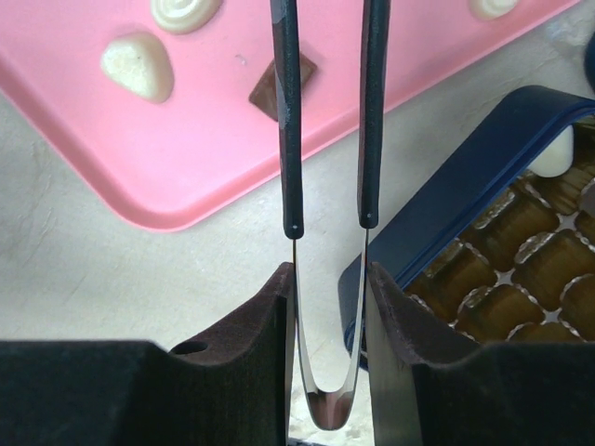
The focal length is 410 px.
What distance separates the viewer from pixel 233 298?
0.924 ft

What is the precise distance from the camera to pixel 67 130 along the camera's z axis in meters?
0.229

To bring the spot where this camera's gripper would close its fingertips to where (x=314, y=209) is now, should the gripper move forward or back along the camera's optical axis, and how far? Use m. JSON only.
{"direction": "forward", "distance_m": 0.102}

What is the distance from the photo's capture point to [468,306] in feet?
0.870

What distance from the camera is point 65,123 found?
22.8 centimetres

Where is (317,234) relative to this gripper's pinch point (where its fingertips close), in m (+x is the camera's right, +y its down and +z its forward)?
(0.000, -0.010, 0.110)

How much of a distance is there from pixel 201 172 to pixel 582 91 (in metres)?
0.222

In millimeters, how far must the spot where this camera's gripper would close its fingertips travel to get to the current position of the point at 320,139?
97

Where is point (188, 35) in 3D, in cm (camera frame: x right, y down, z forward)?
(-5.4, -9.3, 20.8)

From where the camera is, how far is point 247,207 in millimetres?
251

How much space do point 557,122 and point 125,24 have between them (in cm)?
20.9

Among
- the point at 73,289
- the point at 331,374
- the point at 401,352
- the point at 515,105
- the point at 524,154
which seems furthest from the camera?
the point at 331,374

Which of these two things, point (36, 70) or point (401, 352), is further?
point (36, 70)

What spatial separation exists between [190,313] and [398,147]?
180 millimetres

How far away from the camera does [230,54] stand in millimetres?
211

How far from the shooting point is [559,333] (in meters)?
0.235

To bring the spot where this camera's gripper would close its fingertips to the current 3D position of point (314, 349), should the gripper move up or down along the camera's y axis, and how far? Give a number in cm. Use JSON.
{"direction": "down", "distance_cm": 7.8}

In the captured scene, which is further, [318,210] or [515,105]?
[318,210]

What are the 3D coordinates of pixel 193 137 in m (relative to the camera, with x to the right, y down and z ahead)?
(-0.057, -0.047, 0.230)

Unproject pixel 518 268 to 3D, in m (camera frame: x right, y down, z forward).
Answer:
(0.135, 0.028, 0.233)

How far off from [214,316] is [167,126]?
133 mm

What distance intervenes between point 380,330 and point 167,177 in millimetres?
186

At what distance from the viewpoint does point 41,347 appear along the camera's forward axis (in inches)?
1.43

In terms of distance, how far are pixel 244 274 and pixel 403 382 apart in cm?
22.2

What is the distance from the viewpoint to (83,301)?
28.4 cm

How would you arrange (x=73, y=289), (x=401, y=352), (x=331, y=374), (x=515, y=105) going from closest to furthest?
(x=401, y=352) → (x=515, y=105) → (x=73, y=289) → (x=331, y=374)

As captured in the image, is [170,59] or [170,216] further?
[170,216]
